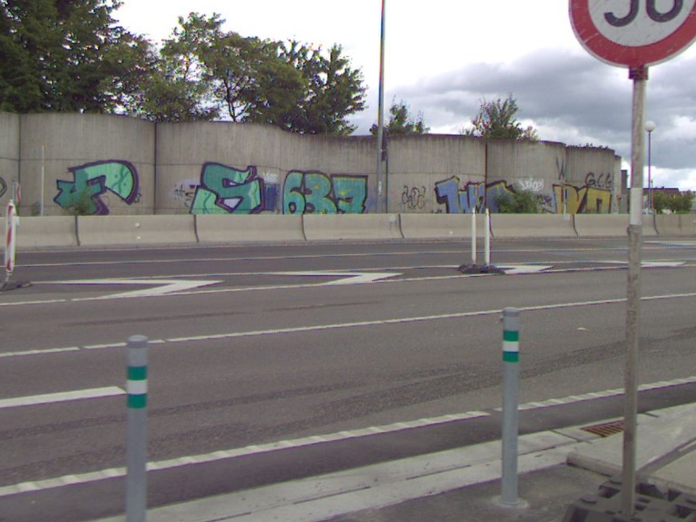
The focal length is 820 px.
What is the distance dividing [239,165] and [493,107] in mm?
12672

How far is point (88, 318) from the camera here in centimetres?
938

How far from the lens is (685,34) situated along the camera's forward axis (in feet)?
11.3

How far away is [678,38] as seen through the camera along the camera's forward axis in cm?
346

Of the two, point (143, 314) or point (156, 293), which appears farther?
point (156, 293)

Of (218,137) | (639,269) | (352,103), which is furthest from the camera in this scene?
(352,103)

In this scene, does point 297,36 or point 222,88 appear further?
point 297,36

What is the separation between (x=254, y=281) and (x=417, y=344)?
17.8ft

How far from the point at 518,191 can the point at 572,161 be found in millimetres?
5005

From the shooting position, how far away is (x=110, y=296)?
36.8 feet

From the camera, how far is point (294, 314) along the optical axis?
10102 mm

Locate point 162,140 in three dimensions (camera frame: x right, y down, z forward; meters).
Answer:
(-6.63, -4.10, 28.63)

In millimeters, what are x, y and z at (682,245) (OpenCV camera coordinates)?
(9019, -472, 24065)

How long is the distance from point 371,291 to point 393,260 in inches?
201

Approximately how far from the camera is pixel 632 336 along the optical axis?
955 cm

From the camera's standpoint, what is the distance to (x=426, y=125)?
1470 inches

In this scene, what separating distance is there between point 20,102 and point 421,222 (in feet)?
47.7

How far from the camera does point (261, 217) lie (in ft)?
80.9

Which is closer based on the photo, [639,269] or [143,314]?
[143,314]

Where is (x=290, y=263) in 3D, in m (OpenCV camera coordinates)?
(-1.19, 0.05, 16.67)

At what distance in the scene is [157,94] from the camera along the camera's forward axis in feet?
90.4

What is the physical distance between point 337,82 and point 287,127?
6.11 meters

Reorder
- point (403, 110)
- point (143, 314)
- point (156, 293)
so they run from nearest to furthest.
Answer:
point (143, 314)
point (156, 293)
point (403, 110)
